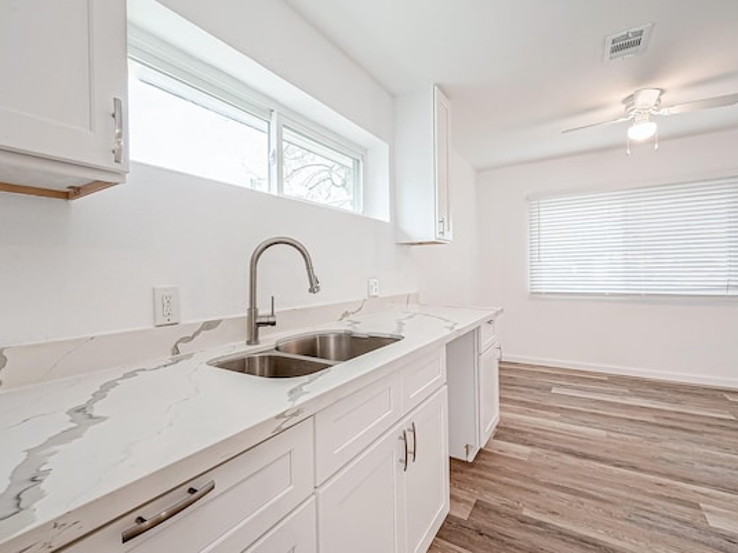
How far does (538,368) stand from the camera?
4.20 meters

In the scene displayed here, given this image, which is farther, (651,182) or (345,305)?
(651,182)

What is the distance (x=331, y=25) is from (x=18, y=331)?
184 cm

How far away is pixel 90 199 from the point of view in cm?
98

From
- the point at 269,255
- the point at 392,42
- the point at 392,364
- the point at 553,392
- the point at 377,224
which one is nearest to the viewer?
the point at 392,364

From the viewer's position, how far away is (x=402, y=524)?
48.7 inches

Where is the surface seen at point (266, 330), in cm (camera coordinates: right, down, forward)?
(-43, 22, 150)

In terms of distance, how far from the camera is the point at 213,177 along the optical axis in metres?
1.50

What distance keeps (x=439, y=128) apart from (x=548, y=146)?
6.10ft

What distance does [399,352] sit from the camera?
122cm

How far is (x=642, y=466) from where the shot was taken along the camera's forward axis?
7.25 ft

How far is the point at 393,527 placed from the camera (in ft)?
3.87

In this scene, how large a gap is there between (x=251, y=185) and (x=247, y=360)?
87 cm

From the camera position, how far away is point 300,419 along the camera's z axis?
0.75 m

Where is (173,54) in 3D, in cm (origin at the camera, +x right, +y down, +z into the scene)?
(-75, -85, 134)

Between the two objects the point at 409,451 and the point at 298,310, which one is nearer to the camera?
the point at 409,451

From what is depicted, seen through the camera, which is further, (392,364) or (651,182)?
(651,182)

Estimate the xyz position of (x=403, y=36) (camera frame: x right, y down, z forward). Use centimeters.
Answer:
(18, -128, 195)

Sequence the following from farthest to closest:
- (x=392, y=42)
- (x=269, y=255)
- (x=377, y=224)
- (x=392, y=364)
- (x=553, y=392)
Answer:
(x=553, y=392), (x=377, y=224), (x=392, y=42), (x=269, y=255), (x=392, y=364)

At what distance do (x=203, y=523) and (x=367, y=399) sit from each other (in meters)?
0.52

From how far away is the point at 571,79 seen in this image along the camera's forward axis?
245cm

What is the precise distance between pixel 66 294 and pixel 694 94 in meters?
3.79

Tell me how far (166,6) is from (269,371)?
127 cm
